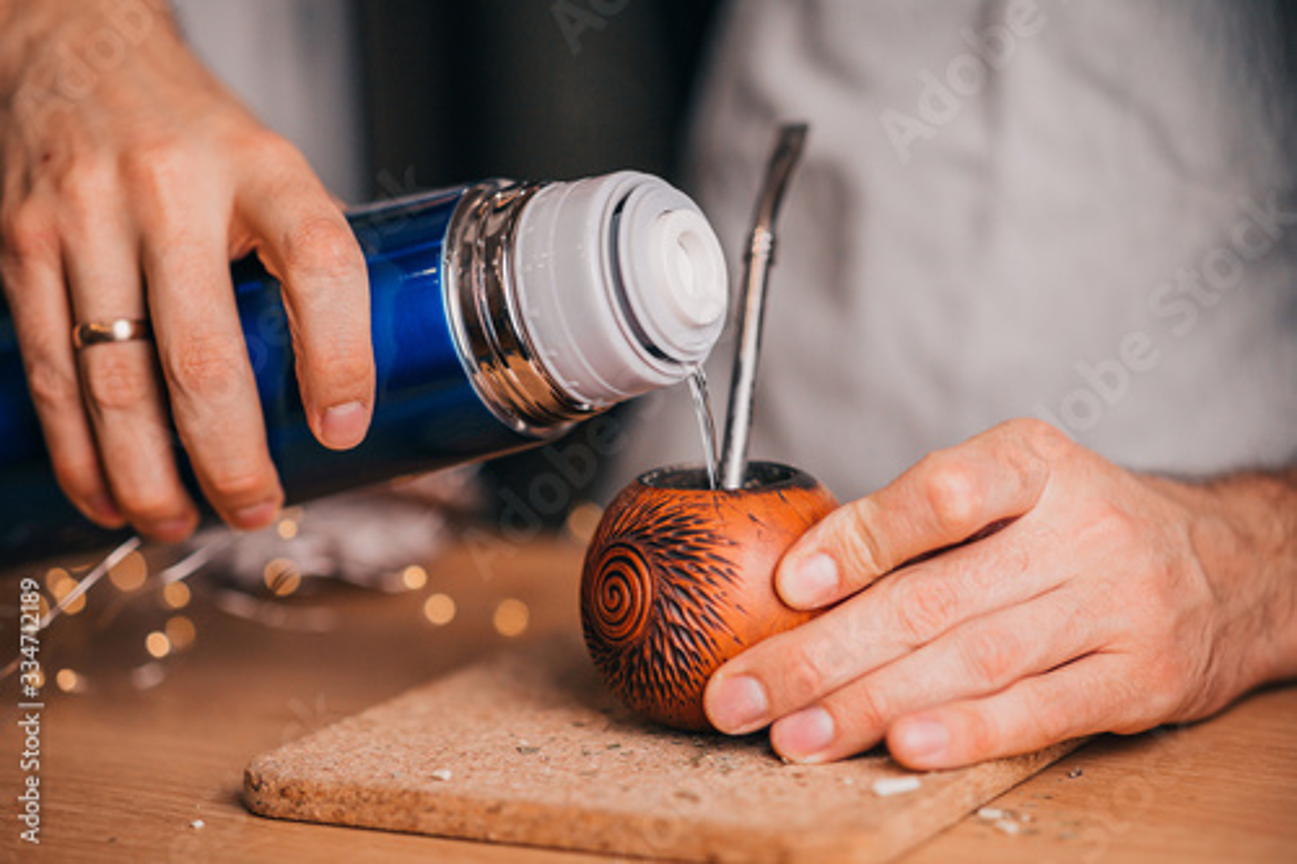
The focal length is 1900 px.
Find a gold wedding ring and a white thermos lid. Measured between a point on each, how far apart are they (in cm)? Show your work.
Gold wedding ring: pixel (110, 333), depth ≈ 52.1 cm
White thermos lid: pixel (618, 284), depth ≈ 48.1 cm
Gap in the image plane ≈ 14.1 cm
Depth gap = 52.1 - 48.1 = 4.0 cm
Distance = √(gap in the image plane² + depth gap²) = √(14.1² + 4.0²) = 14.7 cm
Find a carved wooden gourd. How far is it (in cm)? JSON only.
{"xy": [691, 582], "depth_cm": 50.8}
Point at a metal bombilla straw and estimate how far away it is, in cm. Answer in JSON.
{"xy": [756, 302], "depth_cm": 55.0}
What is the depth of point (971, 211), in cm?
73.2
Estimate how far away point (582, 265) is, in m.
0.480
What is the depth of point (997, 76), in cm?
71.5
